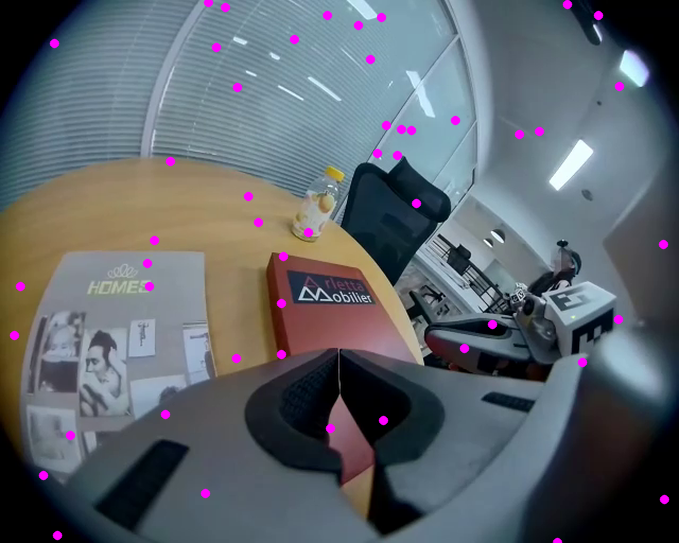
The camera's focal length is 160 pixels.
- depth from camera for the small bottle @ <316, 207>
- ~30.8 centimetres
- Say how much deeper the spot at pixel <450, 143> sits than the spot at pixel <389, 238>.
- ~44.9 centimetres
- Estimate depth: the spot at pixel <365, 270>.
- ~40.0 centimetres
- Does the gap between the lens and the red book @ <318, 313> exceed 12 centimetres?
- Yes
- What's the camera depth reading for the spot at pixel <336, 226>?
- ~55.8 centimetres
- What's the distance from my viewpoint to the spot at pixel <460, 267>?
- ~241.1 centimetres
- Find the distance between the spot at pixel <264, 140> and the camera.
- ~52.6 centimetres
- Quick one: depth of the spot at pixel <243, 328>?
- ~15.0 centimetres
